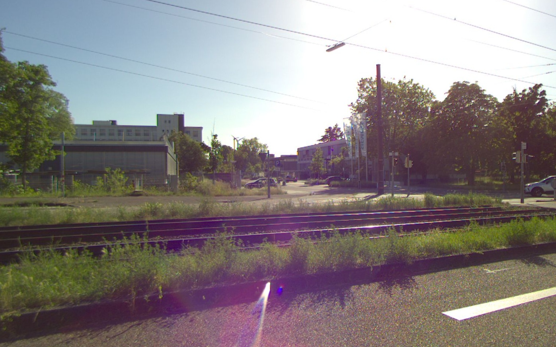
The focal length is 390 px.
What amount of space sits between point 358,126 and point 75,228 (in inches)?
1862

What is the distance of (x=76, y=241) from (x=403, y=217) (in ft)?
30.6

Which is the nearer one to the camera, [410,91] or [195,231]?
[195,231]

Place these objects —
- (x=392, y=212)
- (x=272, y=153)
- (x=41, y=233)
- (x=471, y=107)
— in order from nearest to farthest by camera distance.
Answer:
(x=41, y=233)
(x=392, y=212)
(x=272, y=153)
(x=471, y=107)

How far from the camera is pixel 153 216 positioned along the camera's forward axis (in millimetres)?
11787

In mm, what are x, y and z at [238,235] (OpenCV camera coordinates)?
(-849, 1317, 8783)

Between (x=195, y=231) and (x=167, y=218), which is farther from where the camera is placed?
(x=167, y=218)

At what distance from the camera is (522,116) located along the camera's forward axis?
46.1 meters

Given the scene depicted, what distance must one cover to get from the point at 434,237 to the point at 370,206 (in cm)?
857

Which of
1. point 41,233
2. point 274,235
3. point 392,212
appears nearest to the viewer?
point 274,235

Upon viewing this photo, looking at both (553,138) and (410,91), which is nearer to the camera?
(553,138)

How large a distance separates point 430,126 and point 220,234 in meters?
44.7

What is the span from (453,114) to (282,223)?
132 ft

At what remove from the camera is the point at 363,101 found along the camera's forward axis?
2565 inches

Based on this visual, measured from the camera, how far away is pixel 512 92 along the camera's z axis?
1714 inches

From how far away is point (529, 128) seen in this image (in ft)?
137

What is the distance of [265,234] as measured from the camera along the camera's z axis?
9020 mm

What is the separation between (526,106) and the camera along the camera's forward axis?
141 feet

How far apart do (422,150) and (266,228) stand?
42.8 m

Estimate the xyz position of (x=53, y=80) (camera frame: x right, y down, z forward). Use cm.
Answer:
(-1330, -535, 2509)

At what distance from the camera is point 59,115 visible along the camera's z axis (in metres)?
85.2

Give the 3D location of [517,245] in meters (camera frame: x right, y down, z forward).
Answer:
(4.50, 1.29, 6.92)

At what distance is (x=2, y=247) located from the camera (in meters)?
7.69
